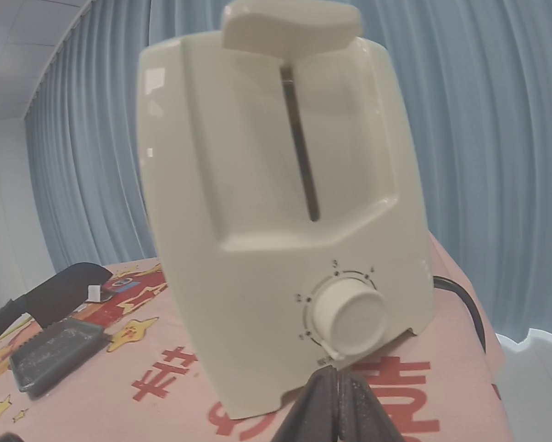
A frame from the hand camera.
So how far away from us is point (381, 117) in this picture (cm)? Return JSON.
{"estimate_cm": 9.7}

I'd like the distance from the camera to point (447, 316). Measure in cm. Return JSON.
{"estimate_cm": 11.2}

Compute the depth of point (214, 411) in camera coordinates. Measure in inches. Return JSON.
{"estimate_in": 3.9}

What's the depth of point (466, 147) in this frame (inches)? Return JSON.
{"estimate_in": 25.1}

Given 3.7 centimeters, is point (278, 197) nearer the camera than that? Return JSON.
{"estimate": false}

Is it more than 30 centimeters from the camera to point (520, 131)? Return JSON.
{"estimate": true}

